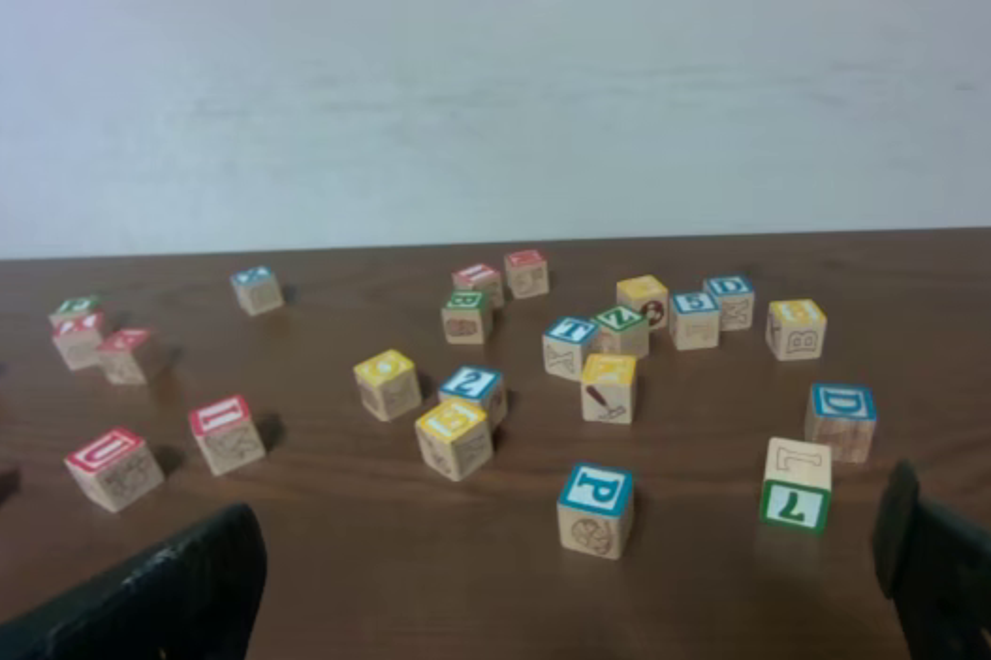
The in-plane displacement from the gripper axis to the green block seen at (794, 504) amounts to 11 cm to the right and 12 cm down.
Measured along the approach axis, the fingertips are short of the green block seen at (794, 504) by 16 cm.
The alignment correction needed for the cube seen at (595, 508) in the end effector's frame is 1 cm to the right and 11 cm down.
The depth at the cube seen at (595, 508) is 28 cm.
